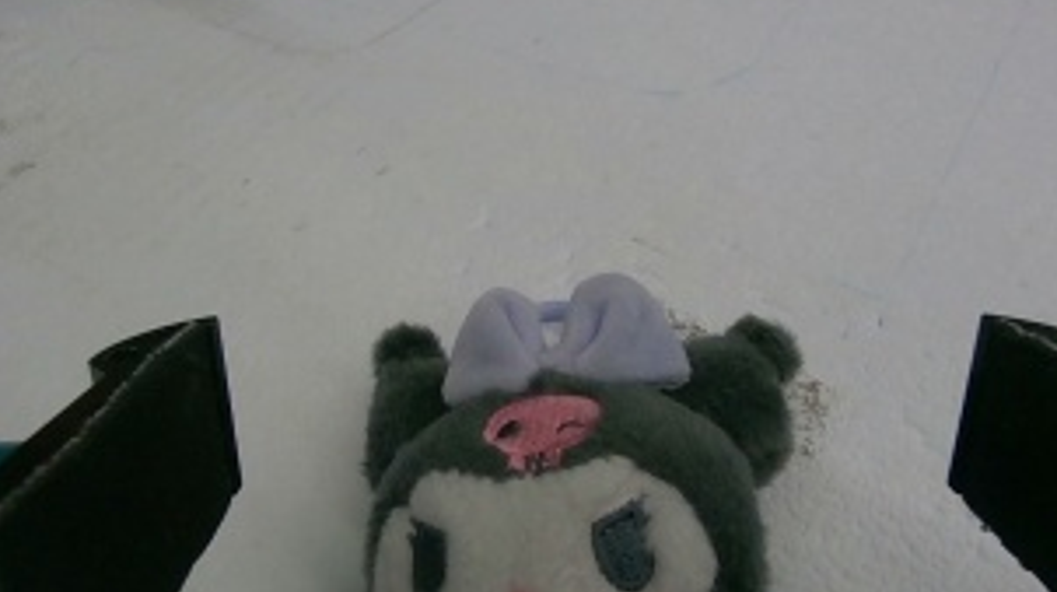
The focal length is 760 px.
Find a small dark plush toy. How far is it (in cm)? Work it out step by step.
Position in the image: (575, 446)
Edge pixels: (376, 504), (754, 504)
Span in the image = 754 - 376 = 378 px
Actual span ~ 5.7 cm
Depth = focal length * actual span / span in the image = 760 * 5.7 / 378 = 11.5 cm
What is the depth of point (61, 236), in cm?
23.3
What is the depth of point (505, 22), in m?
0.29
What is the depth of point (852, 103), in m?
0.25
